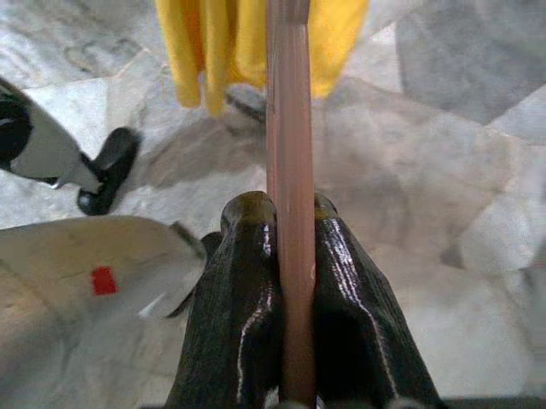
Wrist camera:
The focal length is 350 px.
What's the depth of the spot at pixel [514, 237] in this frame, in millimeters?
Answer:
744 millimeters.
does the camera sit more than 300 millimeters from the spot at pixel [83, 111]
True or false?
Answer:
True.
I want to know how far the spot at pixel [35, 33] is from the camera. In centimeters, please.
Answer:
74.8 centimeters.
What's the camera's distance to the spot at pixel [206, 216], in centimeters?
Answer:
71.0 centimeters.
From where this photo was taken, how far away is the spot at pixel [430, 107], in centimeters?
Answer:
76.2 centimeters.
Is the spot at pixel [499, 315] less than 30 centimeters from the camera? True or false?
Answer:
False.
